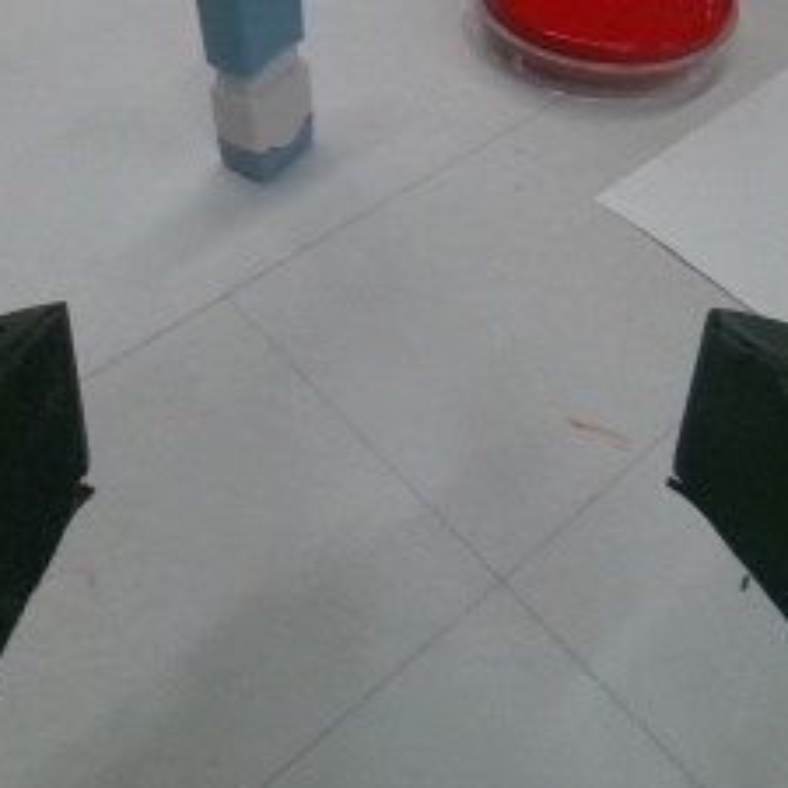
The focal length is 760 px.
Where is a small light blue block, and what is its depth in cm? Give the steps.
Location: (257, 43)
Opposite edges: (204, 38), (302, 38)
Apparent size = 302 - 204 = 98 px
True size ~ 2.4 cm
Depth = focal length * true size / apparent size = 760 * 2.4 / 98 = 18.6 cm
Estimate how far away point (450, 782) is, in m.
0.12
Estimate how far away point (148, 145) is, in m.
0.21
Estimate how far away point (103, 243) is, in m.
0.19
